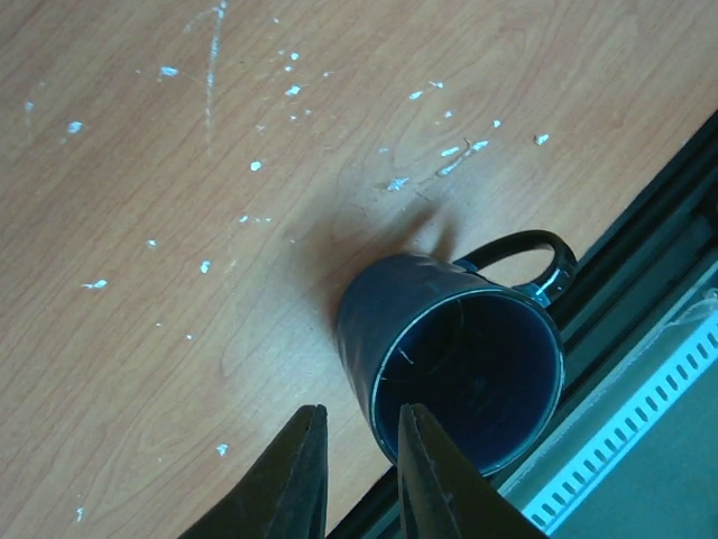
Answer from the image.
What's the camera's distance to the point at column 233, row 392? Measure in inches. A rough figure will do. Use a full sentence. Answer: The distance between the lens and the point at column 233, row 392 is 10 in.
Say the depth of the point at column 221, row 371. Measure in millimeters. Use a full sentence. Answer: The camera is separated from the point at column 221, row 371 by 240 mm.
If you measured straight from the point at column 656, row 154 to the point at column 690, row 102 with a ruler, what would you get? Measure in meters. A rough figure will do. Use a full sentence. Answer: A string stretched from the point at column 656, row 154 to the point at column 690, row 102 would measure 0.04 m.
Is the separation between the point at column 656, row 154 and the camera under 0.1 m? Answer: No
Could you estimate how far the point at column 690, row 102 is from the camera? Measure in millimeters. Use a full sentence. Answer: The point at column 690, row 102 lies at roughly 274 mm from the camera.
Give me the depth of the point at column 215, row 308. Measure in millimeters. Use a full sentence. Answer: Relative to the camera, the point at column 215, row 308 sits at a depth of 230 mm.
